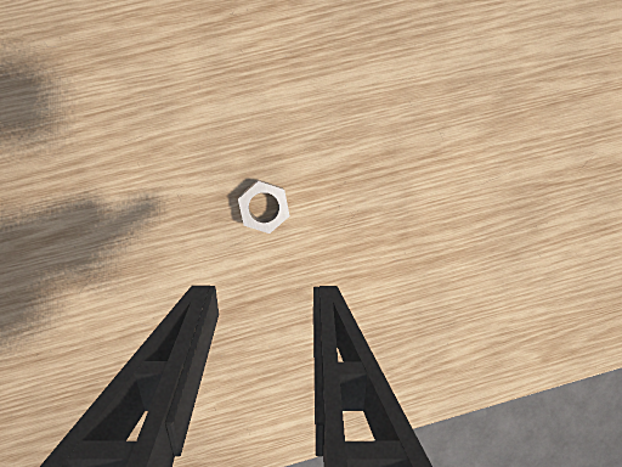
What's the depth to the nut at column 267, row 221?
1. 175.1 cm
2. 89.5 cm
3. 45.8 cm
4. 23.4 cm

4

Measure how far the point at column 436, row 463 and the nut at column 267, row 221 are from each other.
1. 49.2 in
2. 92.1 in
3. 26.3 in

1

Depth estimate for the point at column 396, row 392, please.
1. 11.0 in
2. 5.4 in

1

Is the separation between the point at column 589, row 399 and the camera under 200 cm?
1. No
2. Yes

2

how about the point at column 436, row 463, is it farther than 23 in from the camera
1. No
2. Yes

2

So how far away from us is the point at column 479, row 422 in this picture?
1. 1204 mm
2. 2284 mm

1

